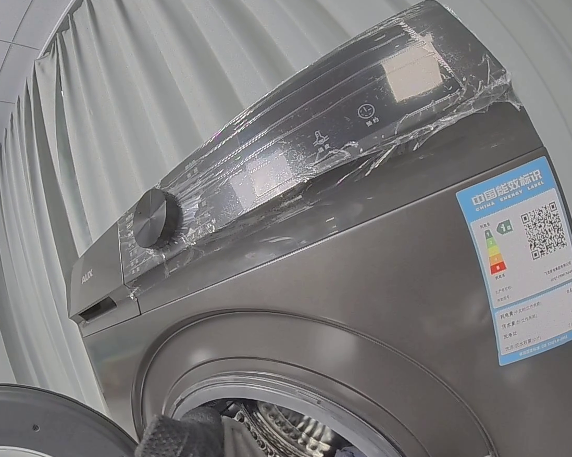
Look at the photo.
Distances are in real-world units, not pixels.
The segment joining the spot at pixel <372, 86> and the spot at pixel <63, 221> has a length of 168cm.
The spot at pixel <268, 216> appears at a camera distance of 20cm.
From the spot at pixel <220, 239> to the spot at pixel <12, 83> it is 273cm.
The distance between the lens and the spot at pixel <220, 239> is 21cm.
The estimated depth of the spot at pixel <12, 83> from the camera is 140cm.
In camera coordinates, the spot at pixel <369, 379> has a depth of 18cm.
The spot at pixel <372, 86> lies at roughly 17cm from the camera.
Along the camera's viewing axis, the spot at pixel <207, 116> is 87cm out.
